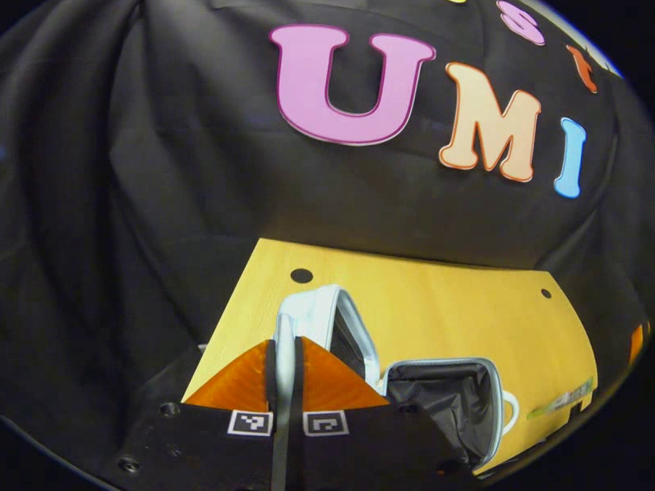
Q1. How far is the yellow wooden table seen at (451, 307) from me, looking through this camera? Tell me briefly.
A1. Approximately 55.5 cm.

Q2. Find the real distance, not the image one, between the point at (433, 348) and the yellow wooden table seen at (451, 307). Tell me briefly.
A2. Roughly 14.4 cm in a straight line.

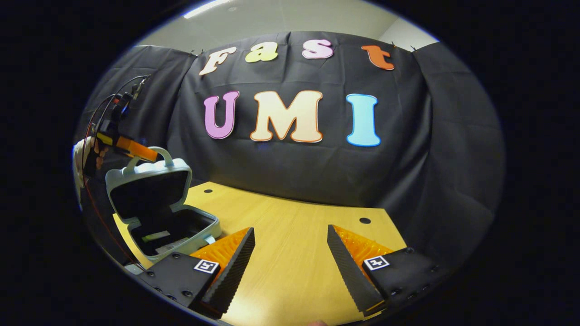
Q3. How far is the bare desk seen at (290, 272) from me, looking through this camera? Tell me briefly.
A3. Approximately 27.9 cm.

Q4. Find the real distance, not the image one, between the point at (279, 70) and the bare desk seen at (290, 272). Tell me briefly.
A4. Roughly 98.7 cm in a straight line.

